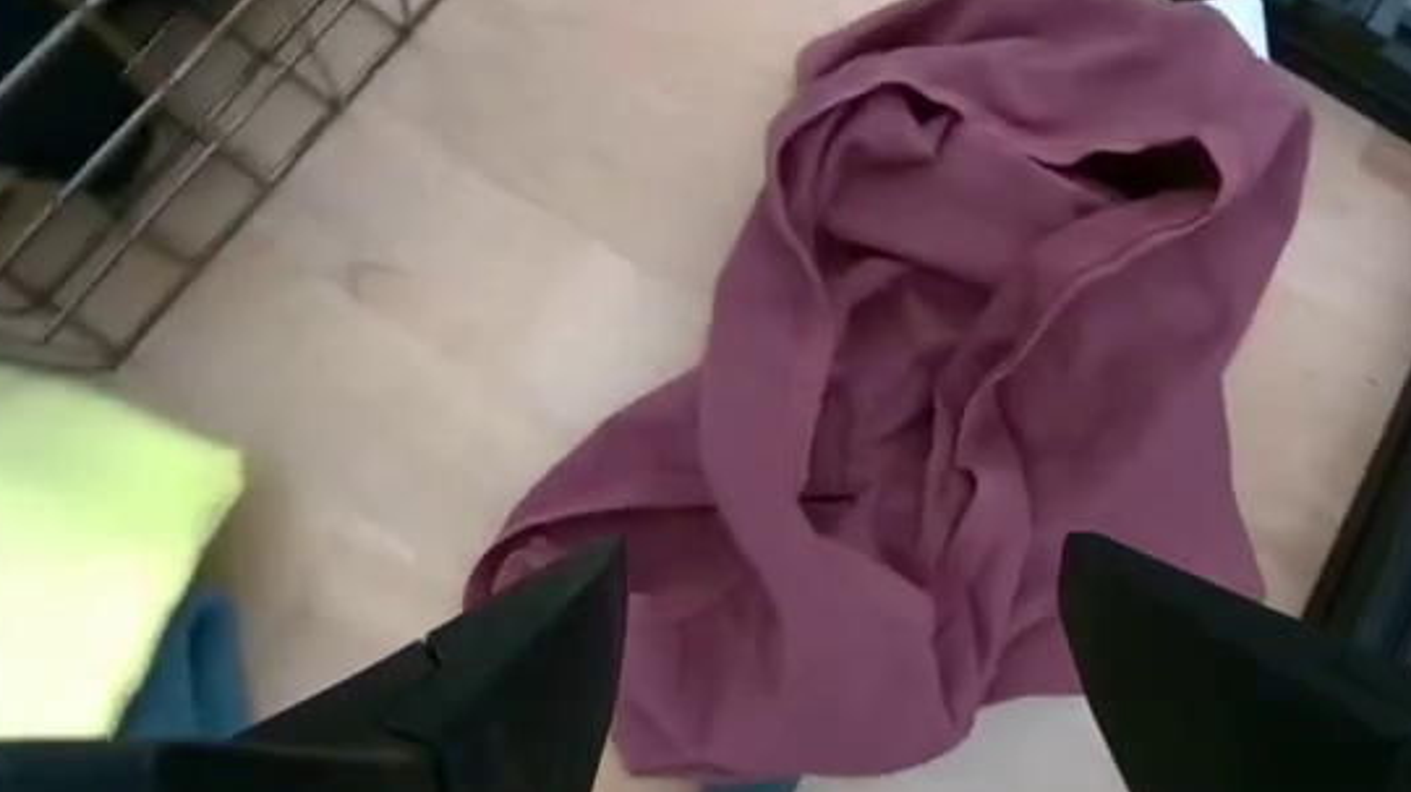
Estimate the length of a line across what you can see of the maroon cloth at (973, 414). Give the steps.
Actual size ≈ 20.1 cm
Opposite edges: (742, 780), (1224, 21)
Apparent size = √((1224 - 742)² + (780 - 21)²) = 899 px
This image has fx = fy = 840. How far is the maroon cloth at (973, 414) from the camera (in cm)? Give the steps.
Distance = focal length × actual size / apparent size = 840 × 20.1 / 899 = 18.8 cm
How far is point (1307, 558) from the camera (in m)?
0.236
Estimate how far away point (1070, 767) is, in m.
0.222
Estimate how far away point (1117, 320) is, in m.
0.183
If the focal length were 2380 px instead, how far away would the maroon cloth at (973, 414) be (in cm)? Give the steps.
Distance = focal length × actual size / apparent size = 2380 × 20.1 / 899 = 53.2 cm
